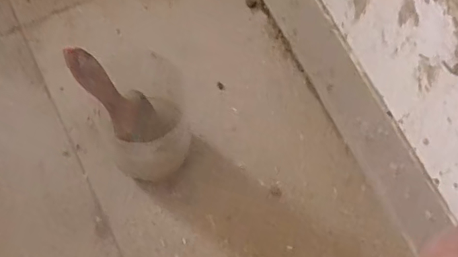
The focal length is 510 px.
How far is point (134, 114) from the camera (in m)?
0.424
